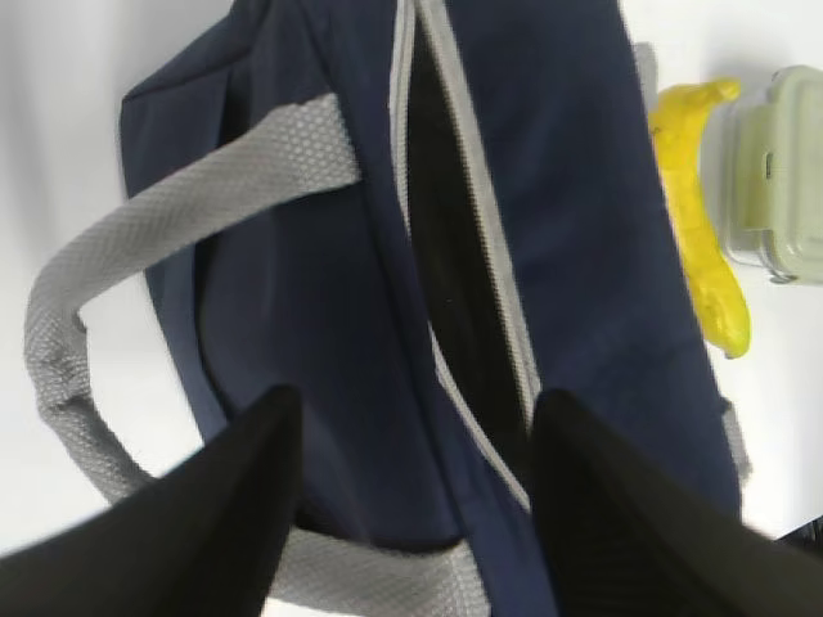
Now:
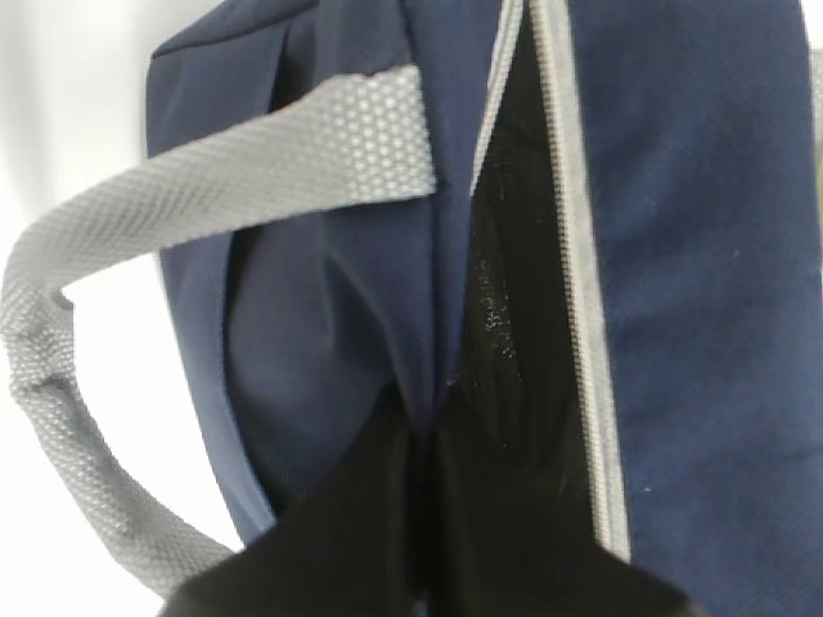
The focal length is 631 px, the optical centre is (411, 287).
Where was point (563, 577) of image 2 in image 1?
on the gripper
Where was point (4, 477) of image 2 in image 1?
[5, 458]
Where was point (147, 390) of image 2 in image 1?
[137, 374]
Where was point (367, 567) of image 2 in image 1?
on the gripper
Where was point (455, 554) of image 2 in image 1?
on the gripper
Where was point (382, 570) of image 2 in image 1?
on the gripper
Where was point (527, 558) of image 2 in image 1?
on the gripper
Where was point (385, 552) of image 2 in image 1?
on the gripper
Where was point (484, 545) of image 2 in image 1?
on the gripper
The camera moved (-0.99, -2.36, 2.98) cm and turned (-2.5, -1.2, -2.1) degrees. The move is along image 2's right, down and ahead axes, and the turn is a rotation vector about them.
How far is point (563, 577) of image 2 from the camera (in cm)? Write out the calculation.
Match in image 1: it moves with the camera, so can't triangulate
Depth ≈ 6.1 cm
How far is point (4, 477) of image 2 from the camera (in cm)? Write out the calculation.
Match in image 1: (5, 458)
Lens distortion: small
Corrected for the turn = (5, 458) rotated by (2.5, 1.2, 2.1) degrees = (22, 412)
Shift in y = 412 - 477 = -65 px
Pixels from centre = 412 - 287 = 125 px
Depth = (focal length · move down - pixels from centre · move ahead) / shift = (631 · (-2.36) - 125 · 2.98) / (-65) = (-1489.16 - 372.5) / (-65) = -1861.66 / (-65) = 28.6 cm
